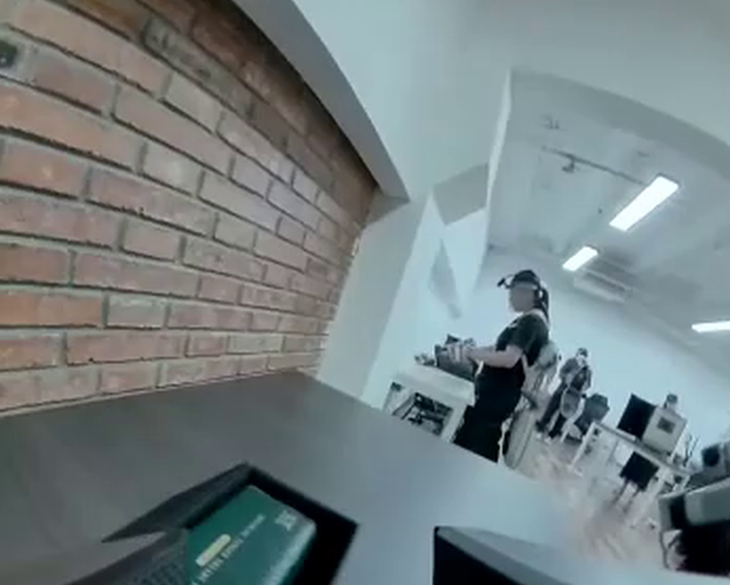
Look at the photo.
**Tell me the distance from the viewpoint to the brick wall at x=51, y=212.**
29.5 cm

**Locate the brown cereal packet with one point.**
No brown cereal packet in view, so I can't say.

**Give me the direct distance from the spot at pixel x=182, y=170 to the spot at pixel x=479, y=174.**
100.4 cm

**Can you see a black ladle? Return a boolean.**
false

